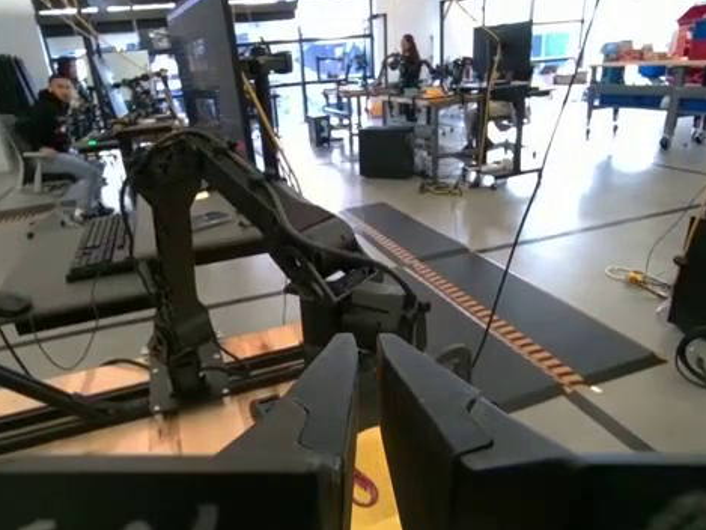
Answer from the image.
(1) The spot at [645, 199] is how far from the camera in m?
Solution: 4.49
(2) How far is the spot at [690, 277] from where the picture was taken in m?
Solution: 2.38
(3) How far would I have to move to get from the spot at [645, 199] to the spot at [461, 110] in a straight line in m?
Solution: 2.05
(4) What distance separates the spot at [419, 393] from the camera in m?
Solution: 0.08
